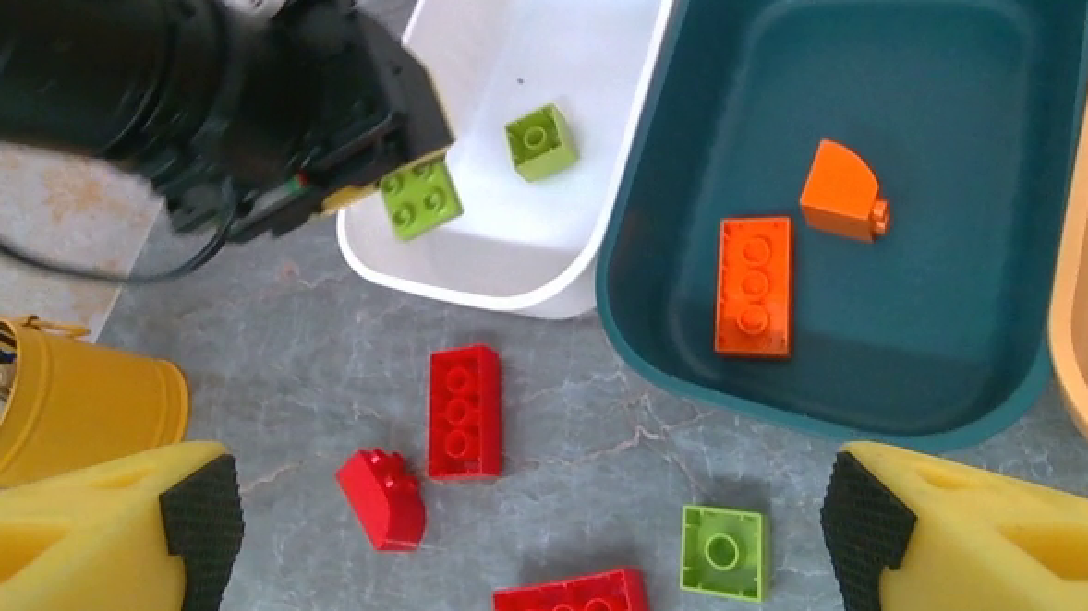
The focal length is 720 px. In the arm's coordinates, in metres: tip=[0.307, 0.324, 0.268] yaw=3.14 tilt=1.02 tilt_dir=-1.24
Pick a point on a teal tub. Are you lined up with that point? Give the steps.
Teal tub: at (937, 45)
Where the gripper would land if lowered straight down: (820, 545)
Offset right in the picture ~ 0.093 m
Offset up in the picture ~ 0.217 m
Picture right, in the arm's axes = (cos(yaw), sin(yaw)) = (cos(3.14), sin(3.14)) = (-1.000, 0.002)
Picture up, in the arm's axes = (-sin(yaw), cos(yaw)) = (-0.002, -1.000)
Move = offset right * picture right + offset up * picture up = 0.093 * (-1.000, 0.002) + 0.217 * (-0.002, -1.000) = (-0.093, -0.217) m
Target = tip + move = (0.307, 0.324) + (-0.093, -0.217) = (0.214, 0.107) m
Length of the move = sqrt((-0.093)**2 + (-0.217)**2) = 0.236 m
Lined up (within 0.02 m)? 0.236 >= 0.02, so no
